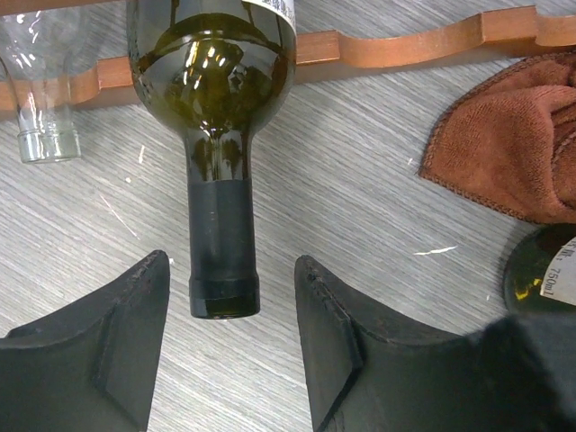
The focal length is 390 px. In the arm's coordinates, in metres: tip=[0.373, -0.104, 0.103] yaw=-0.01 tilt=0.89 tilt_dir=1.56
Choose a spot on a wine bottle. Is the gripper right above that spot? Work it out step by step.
Wine bottle: at (211, 47)
Spot straight below the gripper: (230, 264)
Offset right in the picture ~ -0.007 m
Offset up in the picture ~ 0.083 m
Picture right, in the arm's axes = (cos(yaw), sin(yaw)) = (cos(-0.01), sin(-0.01)) = (1.000, -0.010)
Picture up, in the arm's axes = (-sin(yaw), cos(yaw)) = (0.010, 1.000)
Move = offset right * picture right + offset up * picture up = -0.007 * (1.000, -0.010) + 0.083 * (0.010, 1.000) = (-0.006, 0.083) m
New position = tip + move = (0.373, -0.104) + (-0.006, 0.083) = (0.367, -0.021) m
Distance to move = sqrt((-0.006)**2 + 0.083**2) = 0.083 m
Lined up (within 0.02 m)? 0.083 >= 0.02, so no
